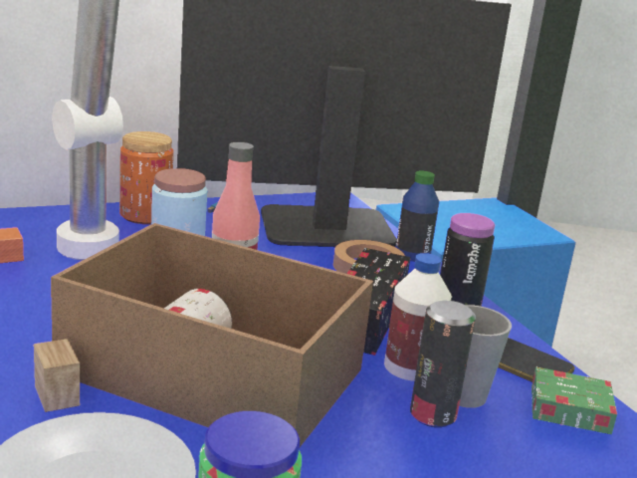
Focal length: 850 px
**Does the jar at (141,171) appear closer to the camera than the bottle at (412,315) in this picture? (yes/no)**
No.

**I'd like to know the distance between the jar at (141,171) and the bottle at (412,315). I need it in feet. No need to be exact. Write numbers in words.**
Two feet.

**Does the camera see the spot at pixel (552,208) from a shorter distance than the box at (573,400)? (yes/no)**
No.

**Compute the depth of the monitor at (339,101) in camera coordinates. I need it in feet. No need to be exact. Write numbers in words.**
Four feet.

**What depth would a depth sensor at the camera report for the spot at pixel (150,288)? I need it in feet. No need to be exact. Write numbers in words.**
Four feet.

